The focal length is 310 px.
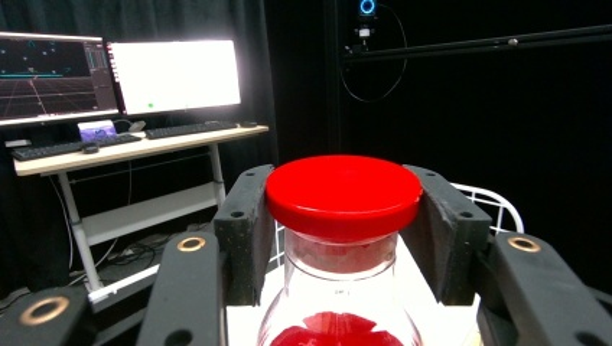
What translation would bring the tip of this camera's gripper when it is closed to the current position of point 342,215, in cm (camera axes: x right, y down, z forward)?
(-0.2, 0.1, -4.7)

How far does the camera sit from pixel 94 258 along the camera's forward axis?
172.5cm

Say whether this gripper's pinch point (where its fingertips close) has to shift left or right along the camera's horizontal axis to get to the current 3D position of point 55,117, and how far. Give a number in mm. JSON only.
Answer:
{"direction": "left", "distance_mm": 1091}

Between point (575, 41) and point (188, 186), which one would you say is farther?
point (188, 186)

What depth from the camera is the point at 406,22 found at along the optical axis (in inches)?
50.19

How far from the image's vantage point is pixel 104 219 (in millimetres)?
1524

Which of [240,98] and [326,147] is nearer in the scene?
[326,147]

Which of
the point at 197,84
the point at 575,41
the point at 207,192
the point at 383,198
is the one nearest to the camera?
the point at 383,198

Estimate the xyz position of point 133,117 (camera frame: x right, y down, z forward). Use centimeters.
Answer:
(-84.6, -27.4, 152.6)

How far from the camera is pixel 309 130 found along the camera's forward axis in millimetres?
1566

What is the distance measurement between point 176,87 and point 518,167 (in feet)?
5.08

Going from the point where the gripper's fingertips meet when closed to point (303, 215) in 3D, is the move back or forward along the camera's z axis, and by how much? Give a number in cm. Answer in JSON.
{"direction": "back", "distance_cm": 4.5}

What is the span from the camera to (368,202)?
0.234 ft

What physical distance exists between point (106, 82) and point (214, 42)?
0.57 m

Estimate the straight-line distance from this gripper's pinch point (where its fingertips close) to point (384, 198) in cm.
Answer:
4.1

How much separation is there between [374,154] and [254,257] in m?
1.45

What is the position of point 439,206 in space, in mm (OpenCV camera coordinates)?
(33, 8, 78)

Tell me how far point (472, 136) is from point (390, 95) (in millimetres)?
382

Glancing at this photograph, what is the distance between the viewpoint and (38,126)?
132.1 centimetres

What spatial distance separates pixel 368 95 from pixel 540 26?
2.149 feet

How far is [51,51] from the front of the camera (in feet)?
4.26

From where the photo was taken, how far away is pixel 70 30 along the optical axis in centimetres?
152.3

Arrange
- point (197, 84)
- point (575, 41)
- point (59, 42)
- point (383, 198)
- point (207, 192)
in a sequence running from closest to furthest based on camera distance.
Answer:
point (383, 198), point (575, 41), point (59, 42), point (197, 84), point (207, 192)

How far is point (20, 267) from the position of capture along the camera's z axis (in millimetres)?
1507

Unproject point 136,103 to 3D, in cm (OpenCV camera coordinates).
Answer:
(-82.3, -34.1, 151.1)

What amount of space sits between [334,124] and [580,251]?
1035 mm

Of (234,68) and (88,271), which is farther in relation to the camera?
(234,68)
